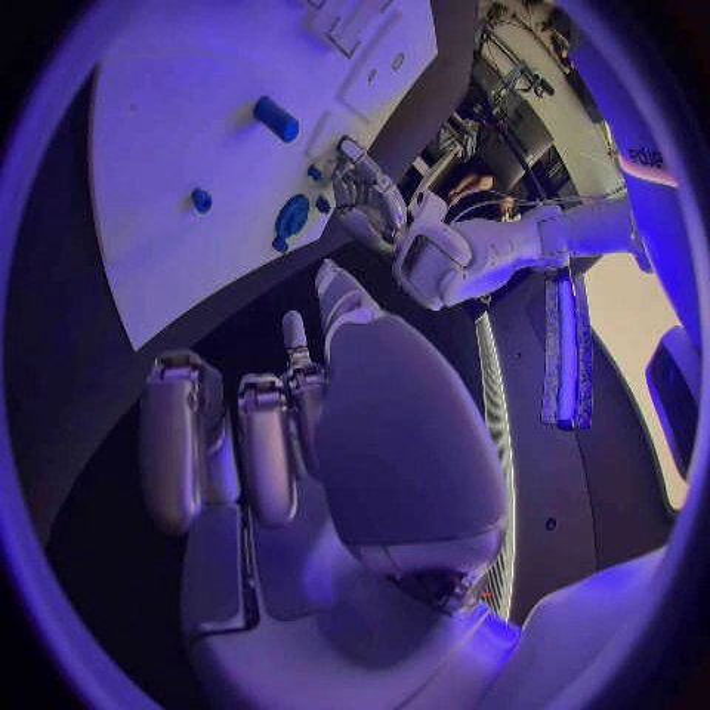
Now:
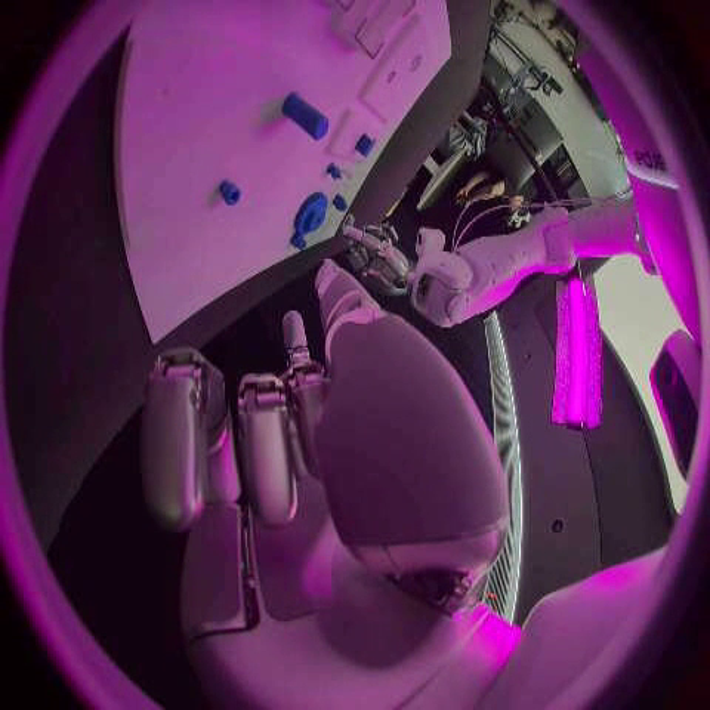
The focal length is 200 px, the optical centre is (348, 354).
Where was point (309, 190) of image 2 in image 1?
[289, 192]
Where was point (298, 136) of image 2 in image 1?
[273, 139]
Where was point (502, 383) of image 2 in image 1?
[493, 382]
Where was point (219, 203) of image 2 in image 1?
[191, 211]
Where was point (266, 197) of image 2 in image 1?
[244, 202]
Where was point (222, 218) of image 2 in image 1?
[197, 225]
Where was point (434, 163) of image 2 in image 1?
[424, 164]
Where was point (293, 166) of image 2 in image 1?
[270, 169]
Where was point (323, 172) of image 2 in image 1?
[303, 174]
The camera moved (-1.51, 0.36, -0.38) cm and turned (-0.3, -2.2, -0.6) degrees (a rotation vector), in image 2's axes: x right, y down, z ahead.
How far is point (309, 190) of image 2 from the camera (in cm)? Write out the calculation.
Match in image 1: (289, 192)
Lens distortion: too large to triangulate
Depth ≈ 23.1 cm
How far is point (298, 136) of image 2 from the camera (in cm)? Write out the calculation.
Match in image 1: (273, 139)
Lens distortion: too large to triangulate
Depth ≈ 14.0 cm
